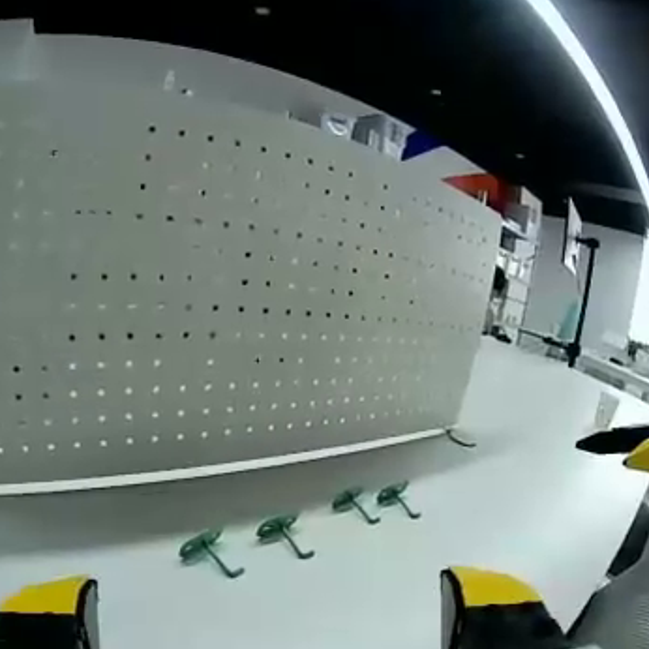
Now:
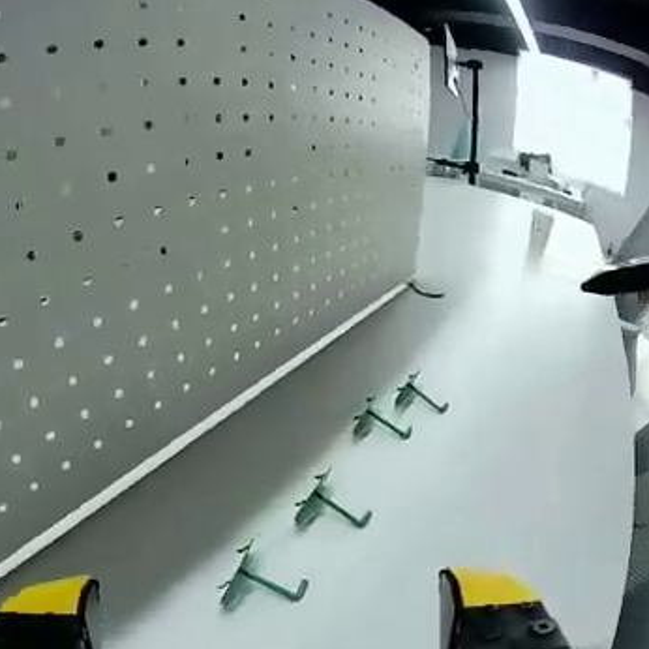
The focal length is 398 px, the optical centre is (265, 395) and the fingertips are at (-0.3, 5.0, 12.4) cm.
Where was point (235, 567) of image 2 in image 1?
[200, 545]
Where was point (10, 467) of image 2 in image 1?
[68, 424]
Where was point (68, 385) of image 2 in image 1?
[124, 393]
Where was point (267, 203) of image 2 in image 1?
[322, 327]
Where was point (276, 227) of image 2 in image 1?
[326, 346]
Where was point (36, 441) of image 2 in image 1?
[91, 417]
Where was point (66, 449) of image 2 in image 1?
[108, 432]
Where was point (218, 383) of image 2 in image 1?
[229, 443]
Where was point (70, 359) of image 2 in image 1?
[132, 377]
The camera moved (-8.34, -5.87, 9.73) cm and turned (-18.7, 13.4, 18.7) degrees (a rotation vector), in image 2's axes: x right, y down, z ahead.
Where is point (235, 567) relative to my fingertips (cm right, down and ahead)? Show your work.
Same point in image 1: (200, 545)
Lens distortion: small
Without the rotation = (200, 545) rotated by (18.7, -13.4, -18.7) degrees = (140, 442)
Parallax in y = 442 - 567 = -125 px
Pixels from centre = 442 - 395 = 47 px
Depth = (focal length * move down - pixels from centre * move ahead) / parallax = (398 * (-5.87) - 47 * 9.73) / (-125) = (-2336.26 - 457.31) / (-125) = -2793.57 / (-125) = 22.3 cm
Right of the camera ~ -1.8 cm
Down from the camera ~ 10.4 cm
From the fingertips = (right, down, depth) - fingertips = (-1.8, 10.4, 22.3) - (-0.3, 5.0, 12.4) = (-1.5, 5.4, 9.9) cm
If I closed now, would that point be between the fingertips? no
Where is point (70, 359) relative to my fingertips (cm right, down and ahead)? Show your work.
Same point in image 1: (132, 377)
Lens distortion: too large to triangulate
Estimated depth ~ 20.3 cm
Right of the camera ~ -10.9 cm
Down from the camera ~ -2.0 cm
From the fingertips = (right, down, depth) - fingertips = (-10.9, -2.0, 20.3) - (-0.3, 5.0, 12.4) = (-10.6, -7.0, 7.9) cm
If I closed now, would that point be between the fingertips? no
